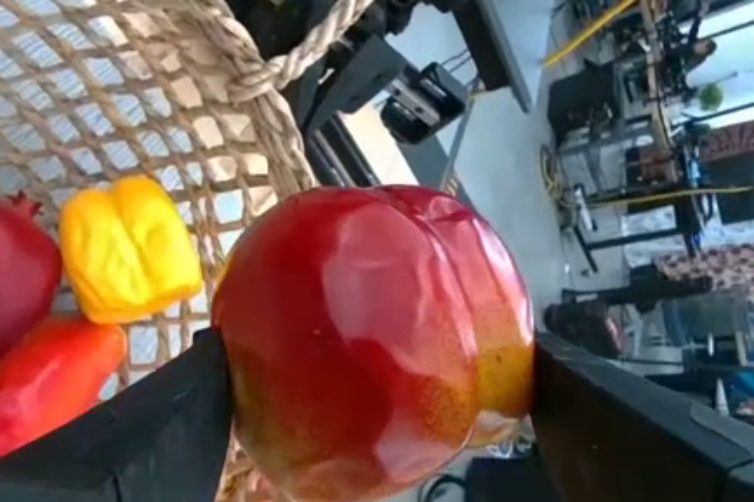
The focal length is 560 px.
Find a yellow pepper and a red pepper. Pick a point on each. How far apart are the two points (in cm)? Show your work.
Yellow pepper: at (131, 259), depth ≈ 29.7 cm
Red pepper: at (30, 393), depth ≈ 27.1 cm
Difference in the image plane ≈ 7.6 cm
Depth difference = 29.7 - 27.1 = 2.6 cm
Distance = sqrt(difference in the image plane^2 + depth difference^2) = sqrt(7.6^2 + 2.6^2) = 8.0 cm
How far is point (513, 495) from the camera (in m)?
2.328
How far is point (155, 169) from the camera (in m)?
0.327
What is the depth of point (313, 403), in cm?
8.8
